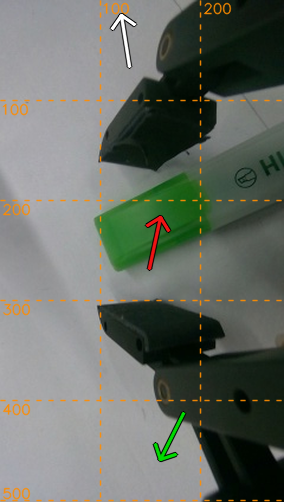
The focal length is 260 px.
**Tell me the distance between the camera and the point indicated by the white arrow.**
about 115 millimeters

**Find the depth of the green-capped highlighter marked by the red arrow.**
about 93 millimeters

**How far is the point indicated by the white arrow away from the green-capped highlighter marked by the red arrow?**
about 97 millimeters

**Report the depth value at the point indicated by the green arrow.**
about 103 millimeters

